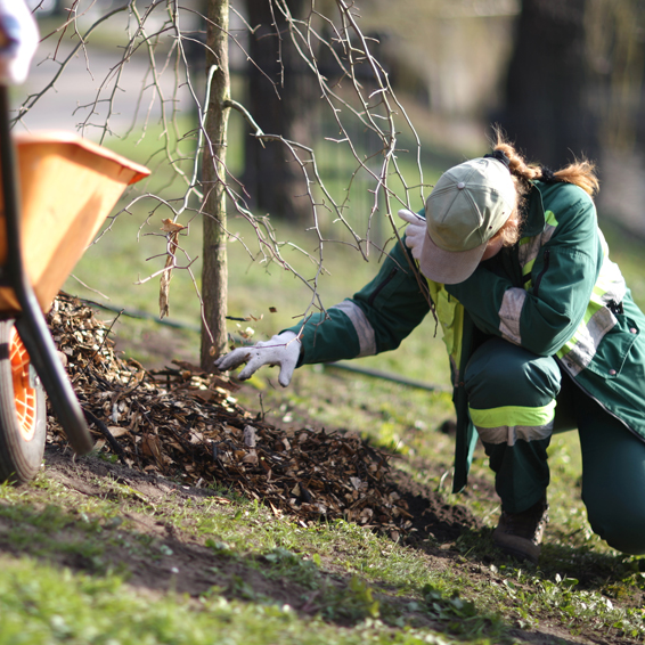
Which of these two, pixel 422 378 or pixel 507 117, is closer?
pixel 422 378

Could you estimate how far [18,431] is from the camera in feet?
13.3

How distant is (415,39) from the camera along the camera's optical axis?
118 feet

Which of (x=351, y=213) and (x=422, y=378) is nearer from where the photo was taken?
(x=422, y=378)

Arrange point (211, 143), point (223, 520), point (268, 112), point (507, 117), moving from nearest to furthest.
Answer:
point (223, 520)
point (211, 143)
point (268, 112)
point (507, 117)

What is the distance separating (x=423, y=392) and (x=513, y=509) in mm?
4298

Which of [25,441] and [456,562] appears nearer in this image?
[25,441]

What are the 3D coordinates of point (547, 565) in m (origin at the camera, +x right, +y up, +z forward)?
(0.90, -0.97, 5.65)

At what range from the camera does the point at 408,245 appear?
5622mm

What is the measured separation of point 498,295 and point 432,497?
1392mm

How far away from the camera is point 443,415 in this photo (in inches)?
359

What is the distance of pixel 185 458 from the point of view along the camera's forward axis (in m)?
5.39

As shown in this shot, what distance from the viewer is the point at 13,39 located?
307cm

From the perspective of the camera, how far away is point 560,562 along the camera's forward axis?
5.76 meters

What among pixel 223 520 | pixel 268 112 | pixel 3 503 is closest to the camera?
pixel 3 503

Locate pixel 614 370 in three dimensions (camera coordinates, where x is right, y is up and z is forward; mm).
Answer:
(1130, -187, 5467)

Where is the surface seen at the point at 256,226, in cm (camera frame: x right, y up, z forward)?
(-25, 36, 536)

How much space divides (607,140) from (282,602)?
16921 mm

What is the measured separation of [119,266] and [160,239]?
3460mm

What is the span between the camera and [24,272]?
352cm

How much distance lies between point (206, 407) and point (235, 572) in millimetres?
1960

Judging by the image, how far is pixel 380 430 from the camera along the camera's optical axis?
779cm

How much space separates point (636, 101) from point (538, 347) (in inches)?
904
